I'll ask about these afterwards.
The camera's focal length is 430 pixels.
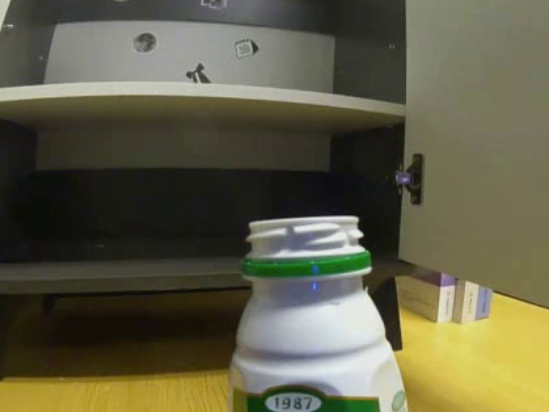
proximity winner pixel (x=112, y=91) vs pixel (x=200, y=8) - Pixel (x=112, y=91)
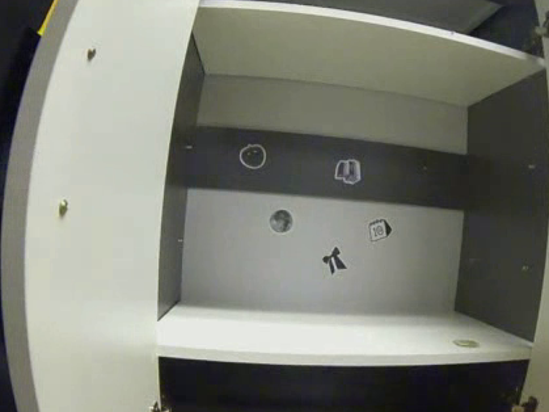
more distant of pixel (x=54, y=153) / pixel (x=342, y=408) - Pixel (x=342, y=408)
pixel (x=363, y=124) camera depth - 30 inches
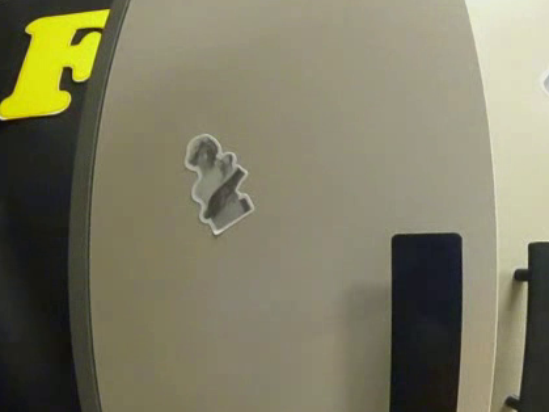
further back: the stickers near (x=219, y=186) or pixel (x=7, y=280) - Pixel (x=7, y=280)
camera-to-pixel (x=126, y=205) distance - 11 inches
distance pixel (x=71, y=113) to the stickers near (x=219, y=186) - 32 inches
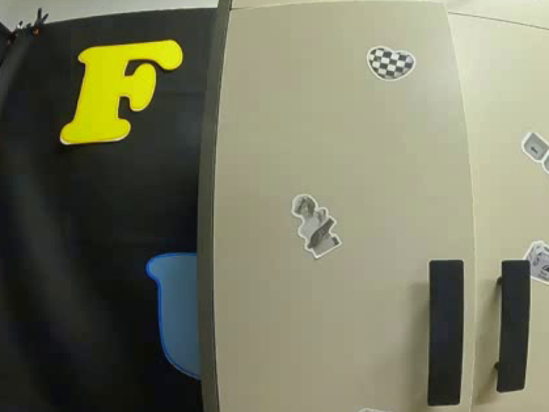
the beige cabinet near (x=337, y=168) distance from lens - 17 inches
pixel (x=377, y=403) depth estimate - 15 inches
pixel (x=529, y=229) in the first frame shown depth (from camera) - 12 inches
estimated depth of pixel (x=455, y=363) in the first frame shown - 18 inches
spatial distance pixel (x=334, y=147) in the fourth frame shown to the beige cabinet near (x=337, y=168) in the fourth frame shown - 1 inch
